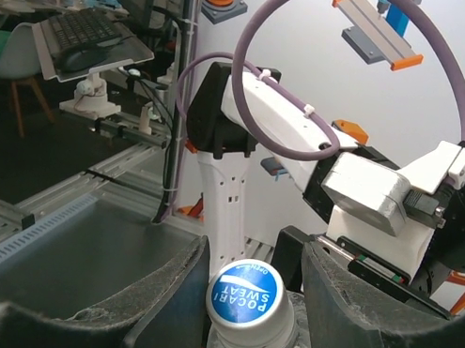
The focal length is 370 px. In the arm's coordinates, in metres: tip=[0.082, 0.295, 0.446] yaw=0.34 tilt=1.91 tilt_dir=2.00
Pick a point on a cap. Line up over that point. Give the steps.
Cap: at (245, 299)
Spot straight below the gripper: below the picture
Gap right in the picture: about -0.003 m
Gap up in the picture: about -0.026 m, after correcting for the viewing angle (in raw pixels, the point is above the landing spot)
Picture right, in the arm's axes = (cos(yaw), sin(yaw)) = (cos(0.34), sin(0.34)) = (0.943, 0.333)
Picture up, in the arm's axes = (-sin(yaw), cos(yaw)) = (-0.333, 0.943)
Move = gap right * picture right + gap up * picture up = -0.003 * (0.943, 0.333) + (-0.026) * (-0.333, 0.943) = (0.006, -0.026) m
New position = tip + move = (0.082, 0.295) + (0.006, -0.026) = (0.088, 0.269) m
Length of the move = sqrt(0.006^2 + (-0.026)^2) = 0.027 m
Already lined up (within 0.02 m)? 0.027 >= 0.02, so no
